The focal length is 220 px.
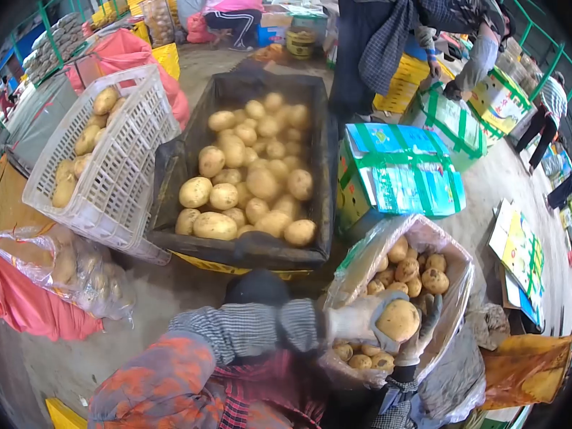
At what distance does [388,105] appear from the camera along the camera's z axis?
1.134 m

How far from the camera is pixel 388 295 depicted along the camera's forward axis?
326 mm

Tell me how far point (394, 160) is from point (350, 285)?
0.411 metres

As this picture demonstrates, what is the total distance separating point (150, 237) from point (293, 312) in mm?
352

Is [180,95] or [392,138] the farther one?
[180,95]

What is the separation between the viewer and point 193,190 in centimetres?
51.0

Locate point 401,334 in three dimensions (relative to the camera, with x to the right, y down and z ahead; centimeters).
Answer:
(18.7, 19.1, 27.8)

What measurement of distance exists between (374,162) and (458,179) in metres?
0.386

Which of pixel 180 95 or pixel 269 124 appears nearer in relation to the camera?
pixel 269 124

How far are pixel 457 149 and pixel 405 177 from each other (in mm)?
504

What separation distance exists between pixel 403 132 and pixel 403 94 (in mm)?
576

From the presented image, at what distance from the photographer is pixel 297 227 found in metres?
0.452

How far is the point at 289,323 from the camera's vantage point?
300mm

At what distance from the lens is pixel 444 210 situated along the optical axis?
1.898 ft

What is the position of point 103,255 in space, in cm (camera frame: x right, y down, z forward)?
(-66.8, 14.8, 59.3)

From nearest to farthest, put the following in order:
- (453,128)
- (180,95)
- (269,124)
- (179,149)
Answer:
(179,149)
(269,124)
(453,128)
(180,95)

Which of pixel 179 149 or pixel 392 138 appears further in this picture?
pixel 392 138

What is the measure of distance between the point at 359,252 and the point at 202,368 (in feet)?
1.514

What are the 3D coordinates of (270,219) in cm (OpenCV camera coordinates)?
(-3.3, 1.2, 47.7)

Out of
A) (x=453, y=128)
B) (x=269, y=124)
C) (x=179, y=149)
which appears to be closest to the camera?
(x=179, y=149)

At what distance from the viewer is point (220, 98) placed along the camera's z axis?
0.679 meters

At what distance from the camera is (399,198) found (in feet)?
1.895

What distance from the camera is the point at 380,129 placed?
68.7 centimetres
